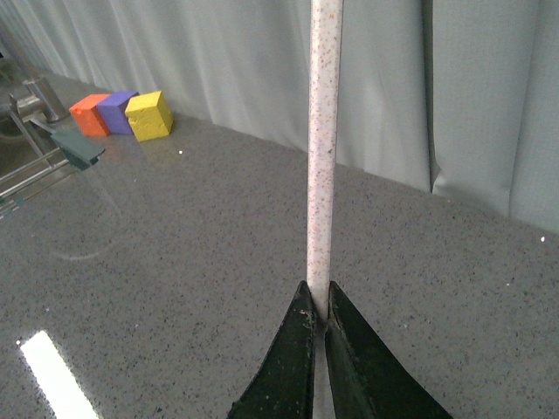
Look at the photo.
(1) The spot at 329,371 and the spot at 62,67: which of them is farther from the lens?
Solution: the spot at 62,67
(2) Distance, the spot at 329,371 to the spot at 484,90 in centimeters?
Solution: 28.0 centimeters
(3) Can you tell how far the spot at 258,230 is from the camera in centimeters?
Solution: 39.9 centimeters
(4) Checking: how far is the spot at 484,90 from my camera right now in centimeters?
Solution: 27.7 centimeters
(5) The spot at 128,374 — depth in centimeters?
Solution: 29.2 centimeters
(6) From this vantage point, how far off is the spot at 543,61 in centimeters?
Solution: 27.4 centimeters
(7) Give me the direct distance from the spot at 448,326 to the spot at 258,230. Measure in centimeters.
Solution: 21.3 centimeters
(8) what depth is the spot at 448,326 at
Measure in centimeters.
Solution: 27.9 centimeters
